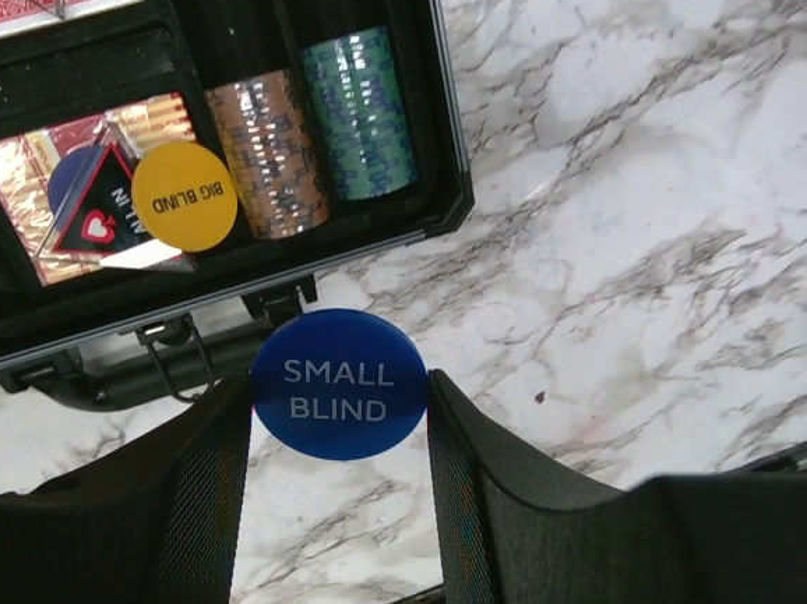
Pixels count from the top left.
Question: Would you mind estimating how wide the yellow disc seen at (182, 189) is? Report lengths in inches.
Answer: 1.8

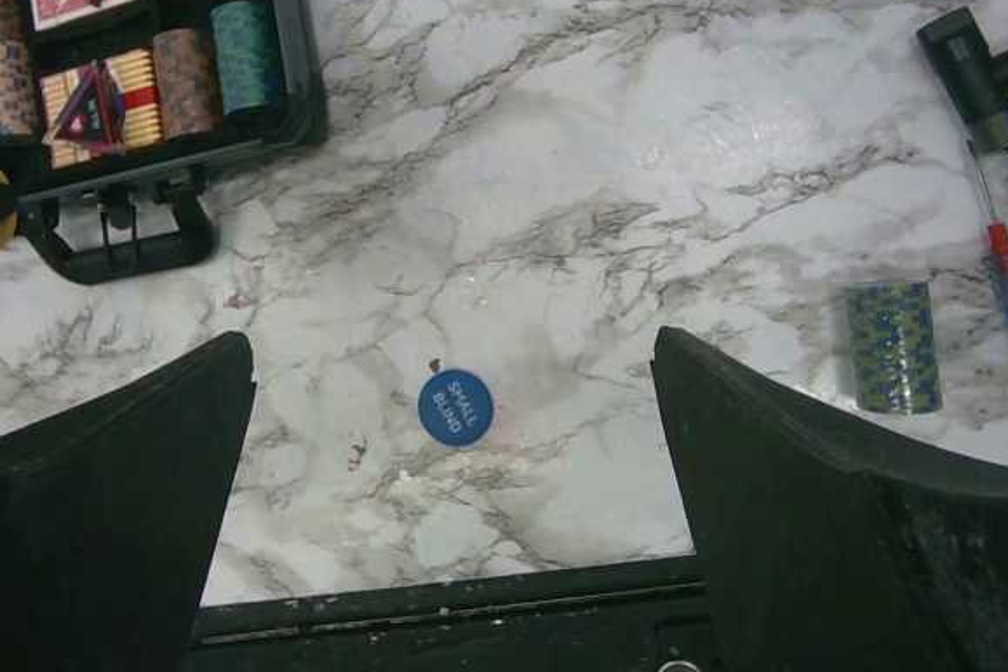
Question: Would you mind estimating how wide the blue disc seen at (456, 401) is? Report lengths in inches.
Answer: 1.9

